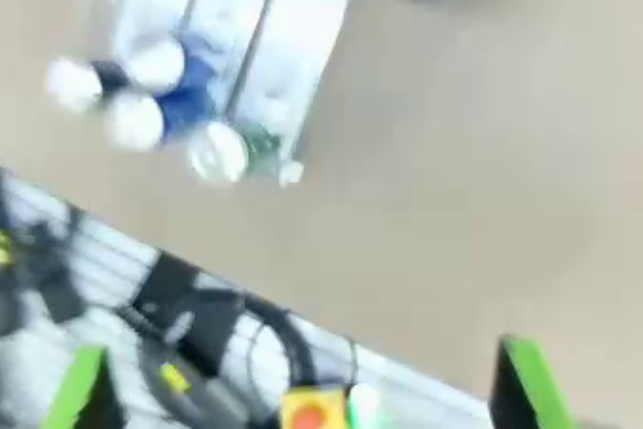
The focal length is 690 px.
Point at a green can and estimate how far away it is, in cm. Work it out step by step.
Pixel: (230, 150)
Edges: (235, 122), (235, 183)
Size in pixels = 183 - 122 = 61 px
Real size ≈ 4.8 cm
Distance = focal length * real size / size in pixels = 690 * 4.8 / 61 = 54.3 cm
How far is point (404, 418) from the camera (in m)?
0.829
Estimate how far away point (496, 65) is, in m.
0.627
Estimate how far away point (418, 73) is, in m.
0.640
